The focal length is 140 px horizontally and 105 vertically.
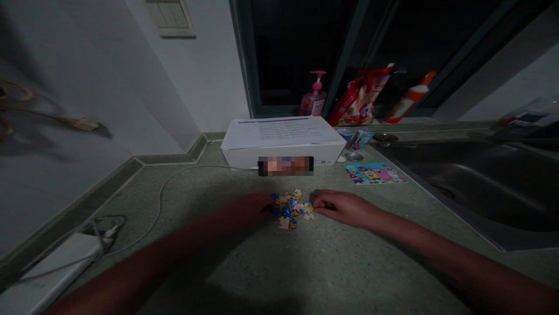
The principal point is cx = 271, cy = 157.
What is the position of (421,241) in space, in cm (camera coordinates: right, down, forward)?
(23.4, 17.5, 21.1)

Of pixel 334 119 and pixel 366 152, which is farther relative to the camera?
pixel 334 119

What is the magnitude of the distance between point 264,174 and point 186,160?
289 mm

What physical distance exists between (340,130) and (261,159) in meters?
0.28

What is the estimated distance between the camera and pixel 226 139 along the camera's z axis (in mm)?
392

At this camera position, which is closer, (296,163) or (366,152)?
(296,163)

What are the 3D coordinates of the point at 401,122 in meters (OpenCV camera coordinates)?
(0.647, -0.226, 0.673)

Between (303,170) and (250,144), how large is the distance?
0.19 metres

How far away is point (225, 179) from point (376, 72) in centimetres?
66.9

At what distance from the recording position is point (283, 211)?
0.32 m

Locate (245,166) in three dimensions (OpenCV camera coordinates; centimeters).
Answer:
(-8.3, 4.1, 41.2)

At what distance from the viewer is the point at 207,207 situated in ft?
1.12

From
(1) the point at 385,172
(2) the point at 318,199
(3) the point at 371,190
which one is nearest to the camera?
(2) the point at 318,199

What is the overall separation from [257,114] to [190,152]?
360mm

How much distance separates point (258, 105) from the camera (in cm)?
62.3

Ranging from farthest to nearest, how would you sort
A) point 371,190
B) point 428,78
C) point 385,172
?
point 428,78 > point 385,172 > point 371,190

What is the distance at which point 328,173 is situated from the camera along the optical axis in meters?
0.43

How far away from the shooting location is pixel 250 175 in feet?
1.41

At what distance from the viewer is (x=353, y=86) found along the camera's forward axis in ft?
1.66

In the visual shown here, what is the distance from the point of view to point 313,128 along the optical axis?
0.44 m

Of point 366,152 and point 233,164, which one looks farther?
point 366,152

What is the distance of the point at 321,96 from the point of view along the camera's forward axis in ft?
1.71

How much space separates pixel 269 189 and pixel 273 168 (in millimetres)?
78
